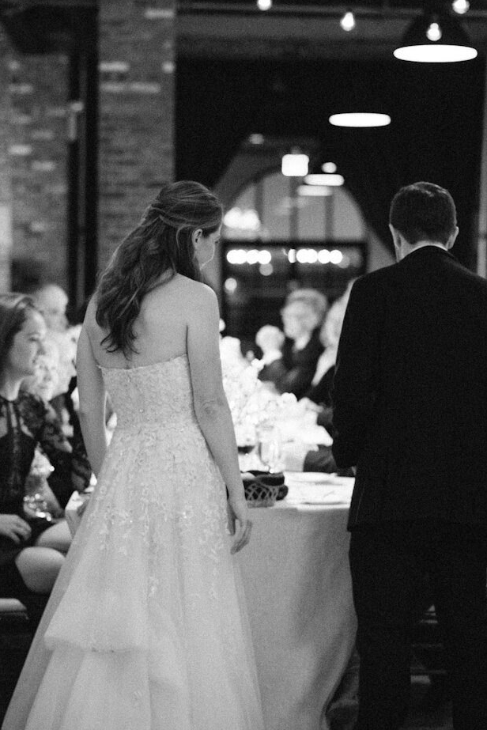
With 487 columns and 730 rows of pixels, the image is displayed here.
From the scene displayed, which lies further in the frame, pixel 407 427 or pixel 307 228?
pixel 307 228

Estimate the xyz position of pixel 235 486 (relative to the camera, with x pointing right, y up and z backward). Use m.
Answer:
(-0.02, -0.31, -3.59)

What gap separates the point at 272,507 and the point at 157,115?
17.4 feet

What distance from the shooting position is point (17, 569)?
176 inches

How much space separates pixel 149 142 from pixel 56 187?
12.1ft

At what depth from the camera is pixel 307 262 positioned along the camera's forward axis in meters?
16.4

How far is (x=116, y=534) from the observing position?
350 centimetres

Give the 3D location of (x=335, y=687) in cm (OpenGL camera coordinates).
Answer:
(26, -93, -406)

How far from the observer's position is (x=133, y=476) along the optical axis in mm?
3531

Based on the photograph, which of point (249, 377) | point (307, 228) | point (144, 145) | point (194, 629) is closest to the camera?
point (194, 629)

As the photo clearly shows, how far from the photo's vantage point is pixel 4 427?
4642 millimetres

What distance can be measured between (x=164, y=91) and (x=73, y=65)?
377 centimetres

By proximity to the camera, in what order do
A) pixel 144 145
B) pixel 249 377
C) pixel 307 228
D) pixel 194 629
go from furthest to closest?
pixel 307 228
pixel 144 145
pixel 249 377
pixel 194 629

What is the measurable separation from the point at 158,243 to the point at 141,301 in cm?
16

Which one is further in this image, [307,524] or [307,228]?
[307,228]

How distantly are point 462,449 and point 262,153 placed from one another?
1297cm

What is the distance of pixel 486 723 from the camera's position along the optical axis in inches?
148

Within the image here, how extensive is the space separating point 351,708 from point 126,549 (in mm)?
1489

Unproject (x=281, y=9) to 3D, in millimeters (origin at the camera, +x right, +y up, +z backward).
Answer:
(345, 3195, -12566)

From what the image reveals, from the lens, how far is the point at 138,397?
3548mm

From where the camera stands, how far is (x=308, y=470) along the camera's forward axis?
5.32m

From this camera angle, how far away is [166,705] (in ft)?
11.2

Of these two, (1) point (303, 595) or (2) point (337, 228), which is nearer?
(1) point (303, 595)
